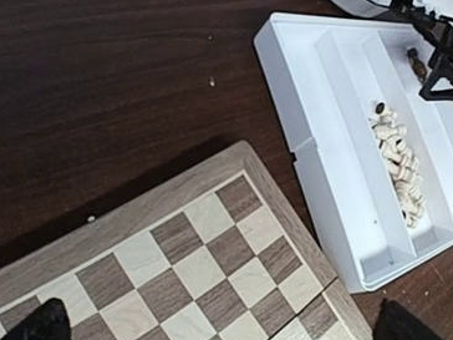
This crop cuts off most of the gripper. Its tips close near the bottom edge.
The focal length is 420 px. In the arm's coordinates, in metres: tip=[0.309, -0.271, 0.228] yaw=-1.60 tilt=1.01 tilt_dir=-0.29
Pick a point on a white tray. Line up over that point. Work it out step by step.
White tray: at (330, 69)
Spot straight below the gripper: (113, 326)
Offset right in the picture ≈ 0.205 m
Offset up in the picture ≈ 0.265 m
Picture right, in the arm's axes = (cos(yaw), sin(yaw)) = (cos(-1.60), sin(-1.60)) = (-0.029, -1.000)
Picture up, in the arm's axes = (-sin(yaw), cos(yaw)) = (1.000, -0.029)
Move = offset right * picture right + offset up * picture up = 0.205 * (-0.029, -1.000) + 0.265 * (1.000, -0.029) = (0.259, -0.213) m
Target = tip + move = (0.309, -0.271) + (0.259, -0.213) = (0.568, -0.484) m
Length of the move = sqrt(0.259^2 + (-0.213)^2) = 0.335 m
Lined up to begin with (within 0.02 m)? 0.335 >= 0.02, so no
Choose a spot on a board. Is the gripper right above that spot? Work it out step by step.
Board: at (200, 283)
Spot straight below the gripper: (113, 326)
Offset right in the picture ≈ 0.061 m
Offset up in the picture ≈ 0.035 m
Picture right, in the arm's axes = (cos(yaw), sin(yaw)) = (cos(-1.60), sin(-1.60)) = (-0.029, -1.000)
Picture up, in the arm's axes = (-sin(yaw), cos(yaw)) = (1.000, -0.029)
Move = offset right * picture right + offset up * picture up = 0.061 * (-0.029, -1.000) + 0.035 * (1.000, -0.029) = (0.033, -0.062) m
Target = tip + move = (0.309, -0.271) + (0.033, -0.062) = (0.342, -0.333) m
Length of the move = sqrt(0.033^2 + (-0.062)^2) = 0.070 m
Lined up (within 0.02 m)? 0.070 >= 0.02, so no
